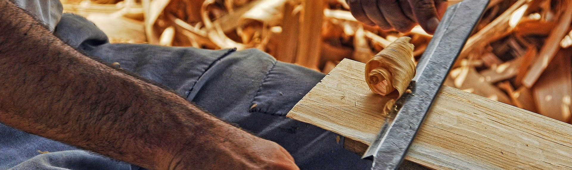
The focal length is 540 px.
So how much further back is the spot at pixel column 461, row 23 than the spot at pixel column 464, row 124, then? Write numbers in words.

one hundred six millimetres

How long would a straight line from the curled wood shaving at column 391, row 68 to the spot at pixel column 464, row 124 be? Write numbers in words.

one hundred one millimetres

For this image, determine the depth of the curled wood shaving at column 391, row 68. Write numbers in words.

six hundred sixteen millimetres

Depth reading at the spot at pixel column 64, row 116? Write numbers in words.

six hundred twenty-eight millimetres

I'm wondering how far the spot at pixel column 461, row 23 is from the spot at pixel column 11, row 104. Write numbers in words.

five hundred fifty-four millimetres

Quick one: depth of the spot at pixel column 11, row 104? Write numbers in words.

six hundred twenty-three millimetres

